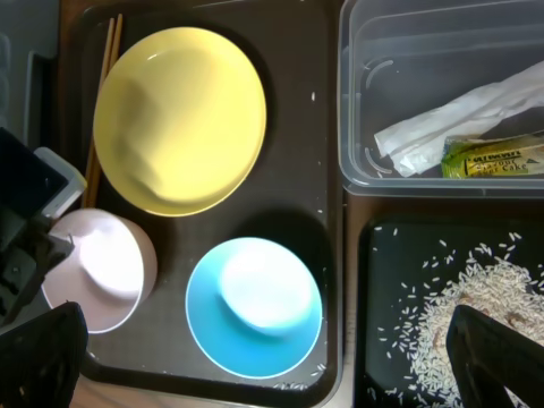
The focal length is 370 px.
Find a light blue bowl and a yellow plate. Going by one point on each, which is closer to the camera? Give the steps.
Light blue bowl: at (258, 356), depth ≈ 33.3 cm
Yellow plate: at (180, 101), depth ≈ 37.8 cm
Depths: 33.3 < 37.8
Closer to the camera: light blue bowl
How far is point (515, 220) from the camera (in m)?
0.302
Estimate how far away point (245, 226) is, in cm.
36.0
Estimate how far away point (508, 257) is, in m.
0.303
